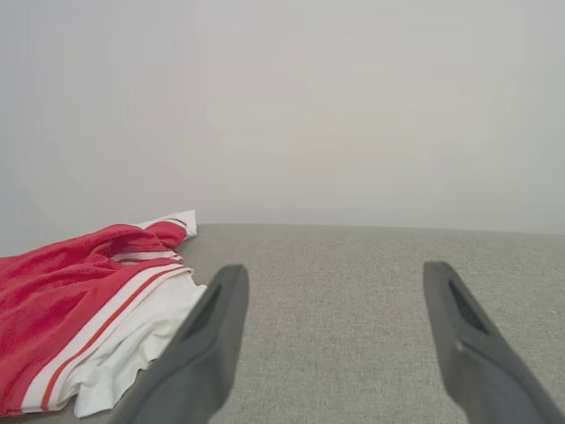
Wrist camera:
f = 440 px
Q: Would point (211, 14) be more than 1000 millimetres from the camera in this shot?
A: No
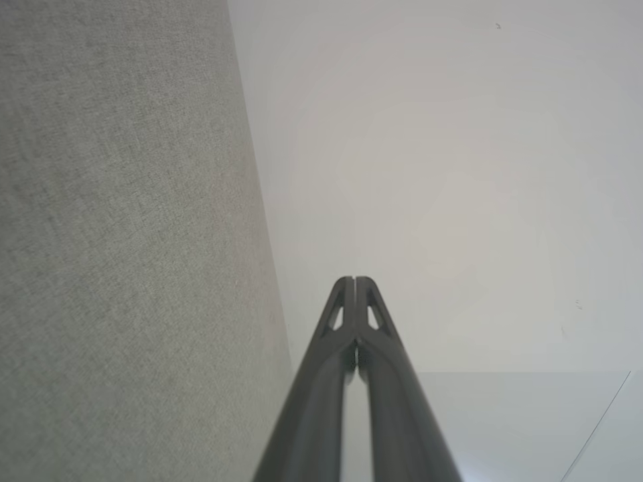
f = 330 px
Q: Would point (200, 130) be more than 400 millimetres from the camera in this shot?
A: No
